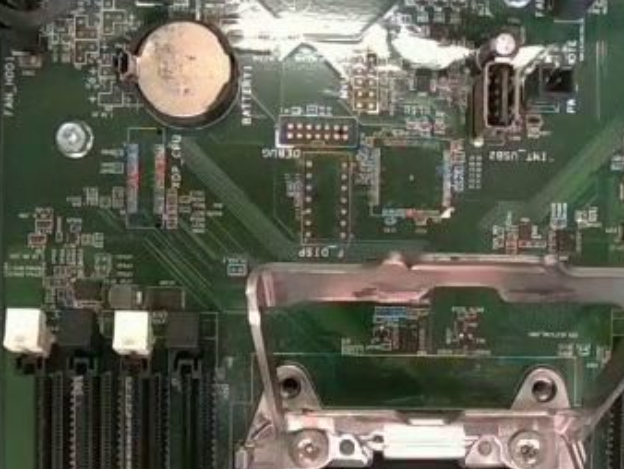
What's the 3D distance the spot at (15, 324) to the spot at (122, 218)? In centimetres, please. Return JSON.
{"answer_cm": 3.3}
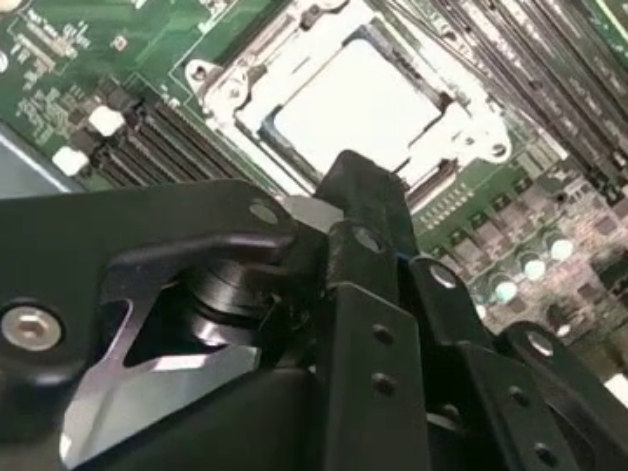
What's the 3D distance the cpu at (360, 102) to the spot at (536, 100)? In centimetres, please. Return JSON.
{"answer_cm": 6.2}
